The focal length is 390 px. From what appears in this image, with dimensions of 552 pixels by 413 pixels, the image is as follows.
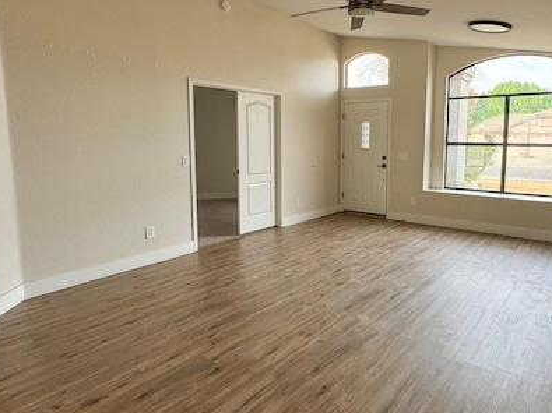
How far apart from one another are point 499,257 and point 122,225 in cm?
434

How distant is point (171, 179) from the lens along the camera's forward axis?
475 centimetres

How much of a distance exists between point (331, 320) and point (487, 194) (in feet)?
13.1

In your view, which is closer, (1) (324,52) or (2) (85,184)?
(2) (85,184)

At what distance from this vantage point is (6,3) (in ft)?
11.1

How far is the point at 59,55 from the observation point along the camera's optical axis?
3730 millimetres

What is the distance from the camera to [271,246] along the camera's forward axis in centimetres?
528

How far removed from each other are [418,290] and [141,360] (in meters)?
2.39

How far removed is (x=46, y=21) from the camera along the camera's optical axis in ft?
11.9

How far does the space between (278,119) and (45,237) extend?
11.2 feet

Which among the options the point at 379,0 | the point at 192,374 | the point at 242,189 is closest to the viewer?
the point at 192,374

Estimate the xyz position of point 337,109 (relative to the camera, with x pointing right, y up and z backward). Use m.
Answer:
(1.17, 1.81, -7.10)

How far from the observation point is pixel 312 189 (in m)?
6.84

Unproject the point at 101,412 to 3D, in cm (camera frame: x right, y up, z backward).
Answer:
(-90, -107, -228)

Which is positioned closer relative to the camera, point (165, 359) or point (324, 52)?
point (165, 359)

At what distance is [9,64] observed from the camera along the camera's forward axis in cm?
346

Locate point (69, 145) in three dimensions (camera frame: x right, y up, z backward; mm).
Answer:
(-1890, 582, -3889)

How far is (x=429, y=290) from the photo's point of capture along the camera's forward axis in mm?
3646

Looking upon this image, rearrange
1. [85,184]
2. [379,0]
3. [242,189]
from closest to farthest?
[379,0], [85,184], [242,189]

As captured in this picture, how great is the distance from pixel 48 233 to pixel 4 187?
1.85 feet

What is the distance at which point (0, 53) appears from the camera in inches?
134

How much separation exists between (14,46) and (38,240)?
5.48ft

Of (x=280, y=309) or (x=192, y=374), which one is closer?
(x=192, y=374)
